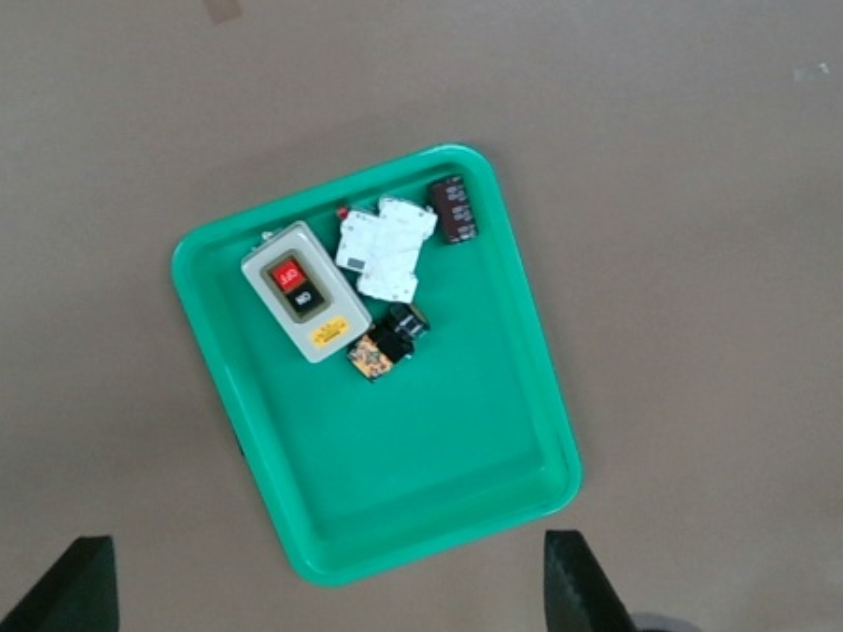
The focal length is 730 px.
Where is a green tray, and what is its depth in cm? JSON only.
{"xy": [503, 453], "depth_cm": 63.0}
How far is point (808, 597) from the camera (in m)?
0.69
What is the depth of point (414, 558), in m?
0.62
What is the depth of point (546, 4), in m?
0.55
